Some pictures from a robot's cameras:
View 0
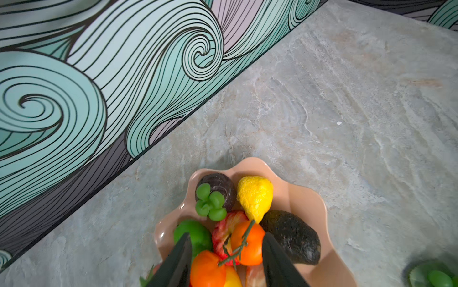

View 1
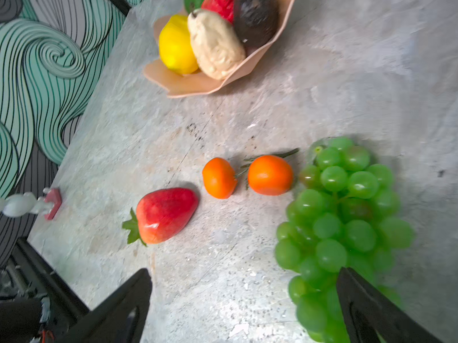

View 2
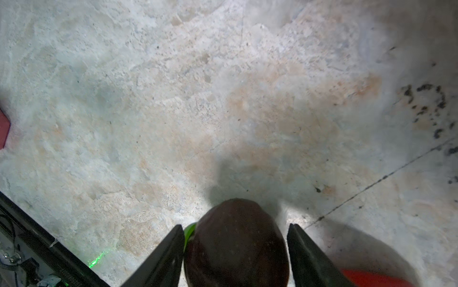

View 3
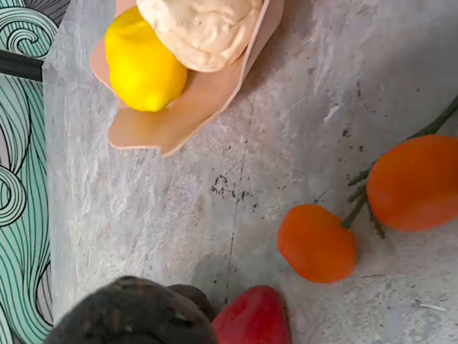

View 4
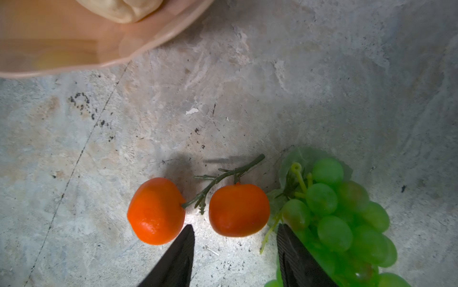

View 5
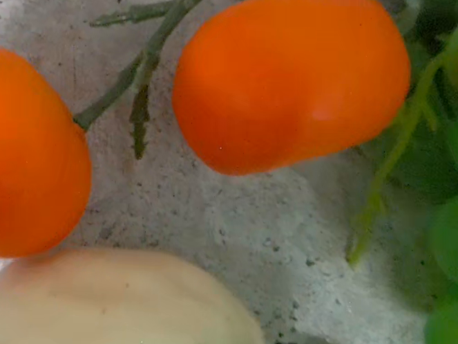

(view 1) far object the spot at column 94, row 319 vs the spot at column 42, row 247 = The spot at column 42, row 247
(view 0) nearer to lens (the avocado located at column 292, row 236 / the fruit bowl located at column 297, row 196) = The avocado
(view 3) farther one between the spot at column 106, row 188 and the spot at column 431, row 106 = The spot at column 106, row 188
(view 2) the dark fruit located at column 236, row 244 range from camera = 76 mm
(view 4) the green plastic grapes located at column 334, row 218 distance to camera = 94 mm
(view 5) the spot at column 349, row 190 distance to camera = 128 mm
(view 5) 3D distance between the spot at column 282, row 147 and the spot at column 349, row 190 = 45 mm
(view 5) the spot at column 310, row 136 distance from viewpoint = 87 mm
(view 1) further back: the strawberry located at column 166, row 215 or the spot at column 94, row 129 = The spot at column 94, row 129
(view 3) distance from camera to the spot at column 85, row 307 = 98 mm
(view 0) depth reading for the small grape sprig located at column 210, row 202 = 210 mm
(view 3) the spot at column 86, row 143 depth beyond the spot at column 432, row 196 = 411 mm
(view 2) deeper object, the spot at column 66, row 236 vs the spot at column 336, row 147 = The spot at column 66, row 236
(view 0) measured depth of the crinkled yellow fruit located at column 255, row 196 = 216 mm
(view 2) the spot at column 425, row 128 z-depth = 88 mm
